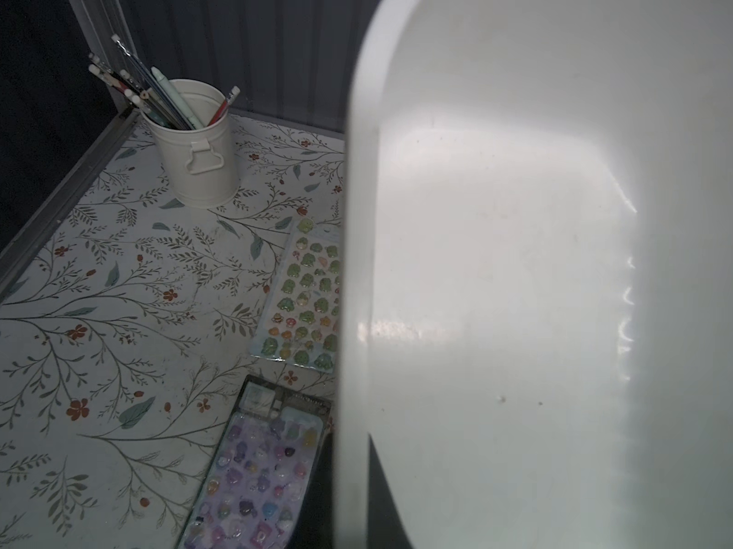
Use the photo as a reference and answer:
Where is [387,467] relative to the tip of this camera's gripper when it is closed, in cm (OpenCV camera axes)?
(1.4, 1.9, 2.4)

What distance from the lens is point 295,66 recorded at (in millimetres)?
501

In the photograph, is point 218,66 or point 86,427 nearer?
point 86,427

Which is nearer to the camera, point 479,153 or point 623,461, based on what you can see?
point 479,153

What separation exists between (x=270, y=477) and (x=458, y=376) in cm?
23.9

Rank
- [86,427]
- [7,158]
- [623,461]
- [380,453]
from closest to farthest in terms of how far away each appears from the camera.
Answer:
1. [380,453]
2. [623,461]
3. [86,427]
4. [7,158]

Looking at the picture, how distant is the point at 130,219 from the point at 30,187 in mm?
158

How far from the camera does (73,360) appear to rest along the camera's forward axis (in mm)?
284

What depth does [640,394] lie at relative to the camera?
144 mm

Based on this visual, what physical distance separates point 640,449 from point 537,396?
5.3 centimetres

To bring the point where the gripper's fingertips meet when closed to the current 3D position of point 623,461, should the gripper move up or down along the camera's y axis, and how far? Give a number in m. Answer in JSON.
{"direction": "down", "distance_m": 0.026}

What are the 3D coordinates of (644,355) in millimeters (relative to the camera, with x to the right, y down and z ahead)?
(120, 33, 143)

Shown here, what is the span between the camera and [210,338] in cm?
32.5

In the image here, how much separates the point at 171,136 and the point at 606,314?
39.6 cm

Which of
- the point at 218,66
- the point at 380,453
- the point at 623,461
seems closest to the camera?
the point at 380,453

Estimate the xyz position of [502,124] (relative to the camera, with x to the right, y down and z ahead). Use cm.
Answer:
(5.1, -5.3, 12.0)

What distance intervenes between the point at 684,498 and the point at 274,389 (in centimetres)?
28.9

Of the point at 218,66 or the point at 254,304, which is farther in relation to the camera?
the point at 218,66

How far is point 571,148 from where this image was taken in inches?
5.11

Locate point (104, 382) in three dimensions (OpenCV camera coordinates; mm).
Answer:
(-255, 98, 281)

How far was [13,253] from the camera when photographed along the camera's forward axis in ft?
1.152

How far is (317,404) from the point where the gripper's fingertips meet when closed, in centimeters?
23.8

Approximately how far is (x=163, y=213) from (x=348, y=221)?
0.430 m

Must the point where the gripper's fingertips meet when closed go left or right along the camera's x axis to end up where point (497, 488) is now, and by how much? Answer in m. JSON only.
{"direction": "right", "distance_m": 0.060}

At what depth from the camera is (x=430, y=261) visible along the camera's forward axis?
11.9 cm

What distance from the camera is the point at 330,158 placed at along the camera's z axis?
517 millimetres

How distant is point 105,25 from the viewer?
0.441 meters
